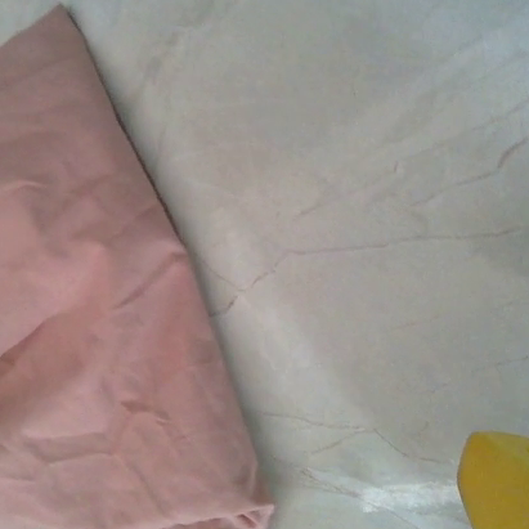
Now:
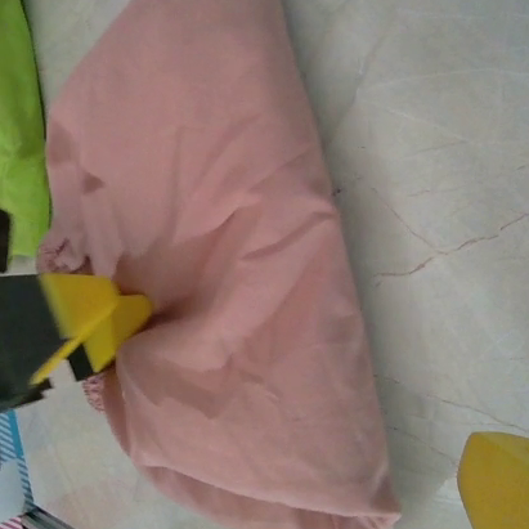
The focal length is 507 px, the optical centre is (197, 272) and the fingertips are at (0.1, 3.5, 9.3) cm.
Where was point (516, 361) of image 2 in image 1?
[309, 370]
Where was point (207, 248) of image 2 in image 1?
[74, 303]
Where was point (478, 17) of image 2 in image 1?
[223, 104]
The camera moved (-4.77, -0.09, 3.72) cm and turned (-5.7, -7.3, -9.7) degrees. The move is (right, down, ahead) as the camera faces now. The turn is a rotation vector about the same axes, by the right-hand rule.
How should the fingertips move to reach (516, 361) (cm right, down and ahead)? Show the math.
In image 1: (309, 370)
Lens distortion: small
With the camera's turn undone = (309, 370) rotated by (5.7, 7.3, 9.7) degrees = (362, 344)
Shift in x = 362 − 516 = -154 px
Pixels from centre = 362 − 197 = 165 px
Depth = (focal length × move right − pixels from centre × move ahead) / shift = (507 × (-4.77) − 165 × 3.72) / (-154) = (-2418.39 − 613.8) / (-154) = -3032.19 / (-154) = 19.7 cm
Right of the camera ≈ 12.6 cm
Down from the camera ≈ 3.5 cm
From the fingertips = (right, down, depth) − fingertips = (12.6, 3.5, 19.7) − (0.1, 3.5, 9.3) = (12.5, 0.0, 10.4) cm
If I closed now, would that point be between the fingertips? no
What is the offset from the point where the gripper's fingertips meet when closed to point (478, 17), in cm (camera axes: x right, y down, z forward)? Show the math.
In image 1: (223, 104)
Lens distortion: small
With the camera's turn undone = (223, 104) rotated by (5.7, 7.3, 9.7) degrees = (325, 55)
Shift in x = 325 − 478 = -153 px
Pixels from centre = 325 − 197 = 128 px
Depth = (focal length × move right − pixels from centre × move ahead) / shift = (507 × (-4.77) − 128 × 3.72) / (-153) = (-2418.39 − 476.16) / (-153) = -2894.55 / (-153) = 18.9 cm
Right of the camera ≈ 10.6 cm
Down from the camera ≈ -9.6 cm
From the fingertips = (right, down, depth) − fingertips = (10.6, -9.6, 18.9) − (0.1, 3.5, 9.3) = (10.5, -13.1, 9.6) cm
If I closed now, would that point be between the fingertips? no
